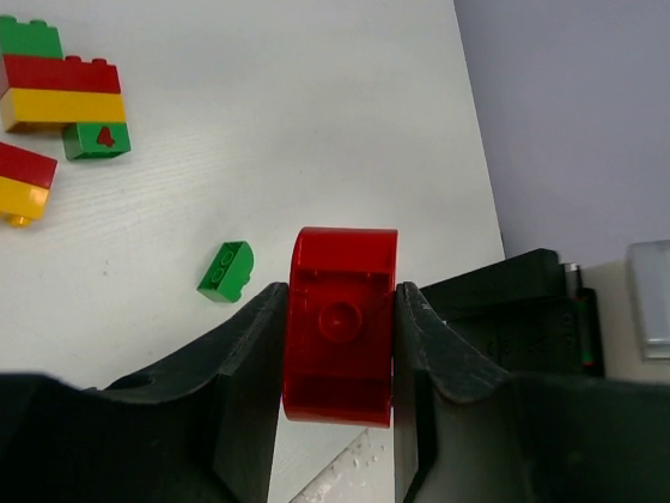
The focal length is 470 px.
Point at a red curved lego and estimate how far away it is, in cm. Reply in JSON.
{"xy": [337, 364], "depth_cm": 13.2}
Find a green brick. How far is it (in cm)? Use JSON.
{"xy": [229, 272], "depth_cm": 36.4}
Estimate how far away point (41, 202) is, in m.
0.274
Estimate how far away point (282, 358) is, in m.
0.137
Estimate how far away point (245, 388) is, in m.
0.093
